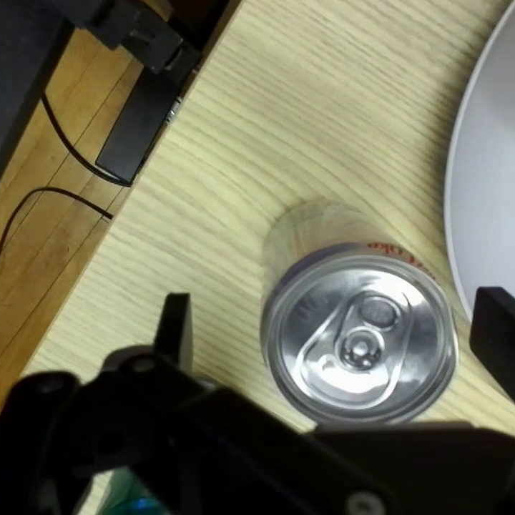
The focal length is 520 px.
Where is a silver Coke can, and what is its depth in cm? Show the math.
Pixel: (358, 327)
Endpoints: (262, 312), (450, 312)
Size in pixels = 450 - 262 = 188 px
Physical size ~ 5.3 cm
Depth = focal length * physical size / size in pixels = 520 * 5.3 / 188 = 14.7 cm
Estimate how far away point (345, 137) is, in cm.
23.8
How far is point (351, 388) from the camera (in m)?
0.153
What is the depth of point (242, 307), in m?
0.258
